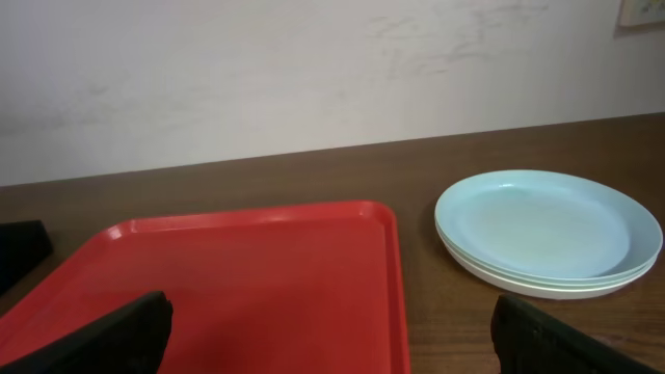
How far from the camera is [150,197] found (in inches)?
22.96

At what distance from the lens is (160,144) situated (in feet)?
2.192

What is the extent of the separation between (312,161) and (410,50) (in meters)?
0.244

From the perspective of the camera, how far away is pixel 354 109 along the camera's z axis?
593 millimetres

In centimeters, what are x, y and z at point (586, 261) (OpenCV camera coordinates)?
(22.8, 6.7, 29.6)

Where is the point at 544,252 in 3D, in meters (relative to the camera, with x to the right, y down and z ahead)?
(0.201, 0.063, 0.313)

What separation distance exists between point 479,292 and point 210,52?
1.763 feet

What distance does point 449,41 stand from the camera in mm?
525

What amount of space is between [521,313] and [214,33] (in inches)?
23.60

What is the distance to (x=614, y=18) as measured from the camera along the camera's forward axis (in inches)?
19.17

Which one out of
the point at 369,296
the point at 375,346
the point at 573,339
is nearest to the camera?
the point at 573,339

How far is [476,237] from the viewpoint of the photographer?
0.346 m

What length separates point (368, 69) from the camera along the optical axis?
0.558m

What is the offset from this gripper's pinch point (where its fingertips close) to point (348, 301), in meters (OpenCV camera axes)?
(0.018, 0.073, 0.217)

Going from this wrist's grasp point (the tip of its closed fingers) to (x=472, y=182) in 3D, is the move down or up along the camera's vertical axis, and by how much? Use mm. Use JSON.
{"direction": "up", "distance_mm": 39}

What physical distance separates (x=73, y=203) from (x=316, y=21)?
0.552 m

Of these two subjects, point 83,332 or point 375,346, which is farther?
point 375,346

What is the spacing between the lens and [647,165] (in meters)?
0.420

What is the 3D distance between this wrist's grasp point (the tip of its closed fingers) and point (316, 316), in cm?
22.4

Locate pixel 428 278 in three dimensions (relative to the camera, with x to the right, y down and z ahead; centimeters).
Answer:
(9.5, 8.9, 32.2)

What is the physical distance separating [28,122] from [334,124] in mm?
617

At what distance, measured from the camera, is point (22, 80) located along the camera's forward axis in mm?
629

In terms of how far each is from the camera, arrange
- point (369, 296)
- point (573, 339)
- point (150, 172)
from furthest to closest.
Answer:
point (150, 172)
point (369, 296)
point (573, 339)

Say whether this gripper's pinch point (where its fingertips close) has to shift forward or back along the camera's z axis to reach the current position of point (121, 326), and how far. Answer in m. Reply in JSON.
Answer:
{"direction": "back", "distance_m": 0.021}

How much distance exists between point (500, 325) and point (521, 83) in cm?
56.3

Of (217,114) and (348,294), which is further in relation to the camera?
(217,114)
